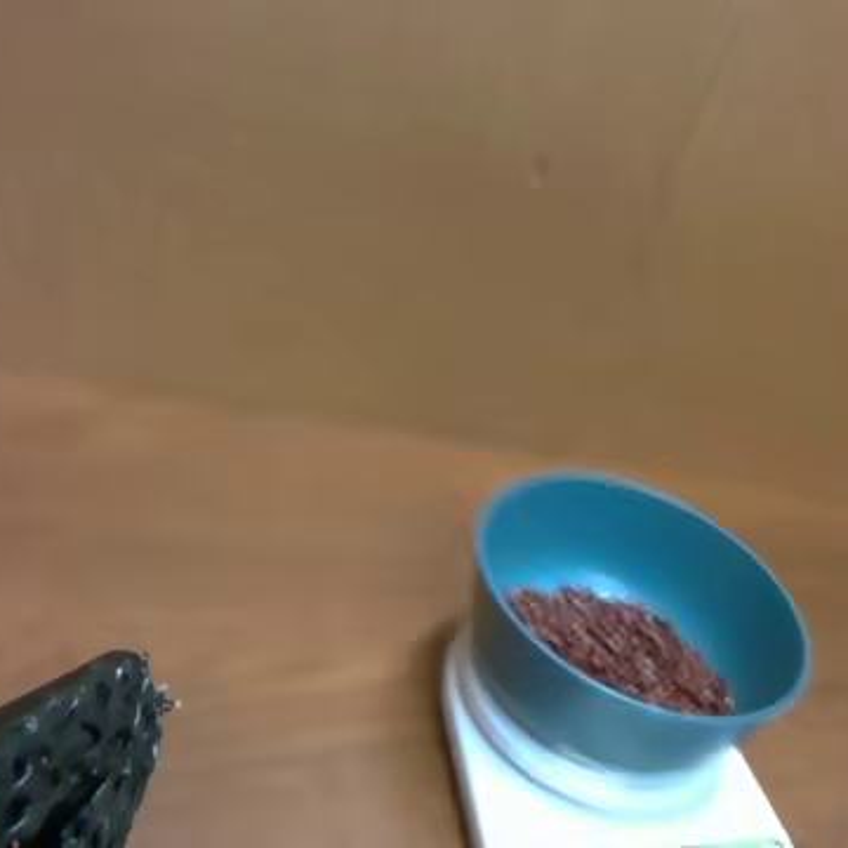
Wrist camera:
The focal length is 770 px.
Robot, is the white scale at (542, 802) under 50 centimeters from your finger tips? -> yes
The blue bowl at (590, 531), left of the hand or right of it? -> right
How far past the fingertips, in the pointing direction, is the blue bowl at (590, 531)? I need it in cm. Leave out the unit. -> 30.2
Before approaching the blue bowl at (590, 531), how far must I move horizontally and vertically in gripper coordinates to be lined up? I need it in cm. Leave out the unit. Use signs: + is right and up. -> (3.3, -17.8)
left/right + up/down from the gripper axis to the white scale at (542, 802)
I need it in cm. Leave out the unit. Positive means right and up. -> (0.5, -22.4)
